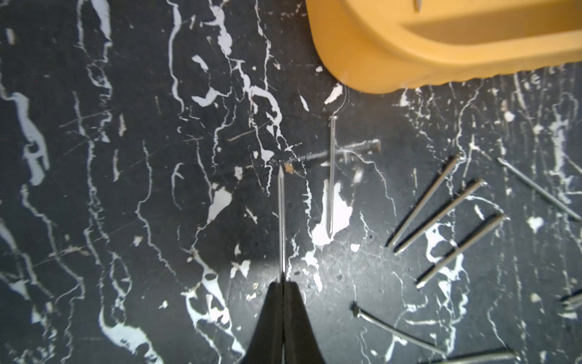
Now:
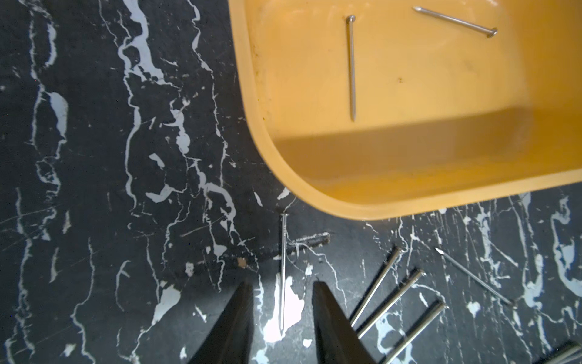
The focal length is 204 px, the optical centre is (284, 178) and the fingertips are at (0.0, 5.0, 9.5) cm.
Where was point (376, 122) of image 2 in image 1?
[442, 12]
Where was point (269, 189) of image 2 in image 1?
[315, 93]
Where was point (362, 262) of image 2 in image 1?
[414, 172]
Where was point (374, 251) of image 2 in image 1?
[427, 160]
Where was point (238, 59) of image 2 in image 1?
out of view
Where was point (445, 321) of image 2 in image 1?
[501, 235]
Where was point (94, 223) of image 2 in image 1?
[146, 126]
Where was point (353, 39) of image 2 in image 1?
out of view
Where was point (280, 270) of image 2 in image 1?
[328, 176]
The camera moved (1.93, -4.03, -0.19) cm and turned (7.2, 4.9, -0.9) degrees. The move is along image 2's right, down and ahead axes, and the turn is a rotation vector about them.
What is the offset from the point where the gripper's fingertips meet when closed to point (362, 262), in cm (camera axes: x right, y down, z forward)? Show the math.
Same point in image 1: (414, 172)
Lens distortion: small, but non-square pixels can throw off triangulation
Depth by eye ≈ 14.2 cm
Right of the camera ≈ 5.4 cm
Down from the camera ≈ 5.5 cm
Offset = (right, down, depth) - fingertips = (5.4, 5.5, 14.2) - (0.0, 5.0, 9.5) = (5.4, 0.5, 4.7) cm
Between the fingers? no
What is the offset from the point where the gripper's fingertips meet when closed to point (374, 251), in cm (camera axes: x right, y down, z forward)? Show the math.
Same point in image 1: (427, 160)
Lens distortion: small, but non-square pixels can throw off triangulation
Depth by eye ≈ 14.4 cm
Right of the camera ≈ 6.4 cm
Down from the camera ≈ 4.9 cm
Offset = (right, down, depth) - fingertips = (6.4, 4.9, 14.4) - (0.0, 5.0, 9.5) = (6.4, -0.1, 4.9) cm
Between the fingers? no
